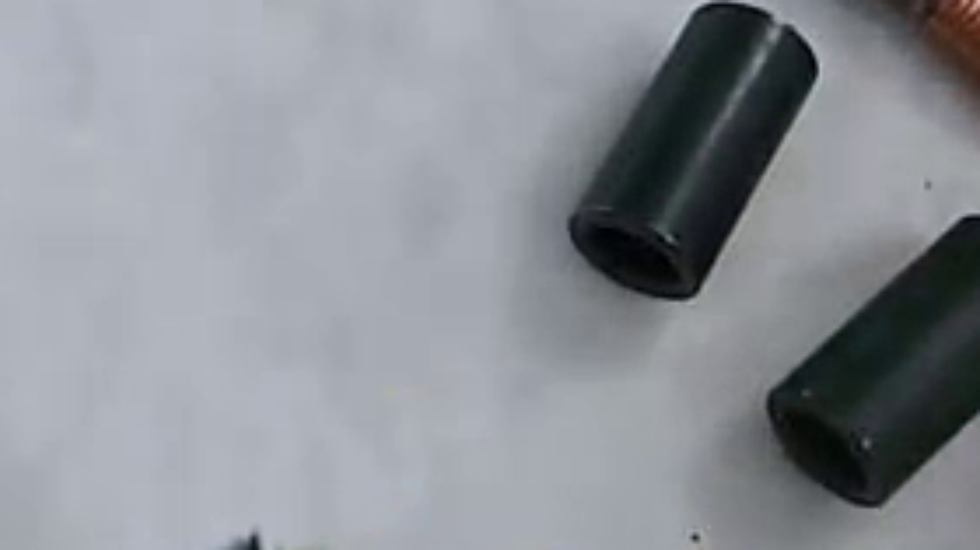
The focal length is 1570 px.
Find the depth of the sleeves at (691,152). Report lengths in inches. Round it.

7in, roughly.

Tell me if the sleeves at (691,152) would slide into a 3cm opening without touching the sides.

Yep.

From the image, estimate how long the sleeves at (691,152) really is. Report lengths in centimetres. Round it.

Estimated 4cm.

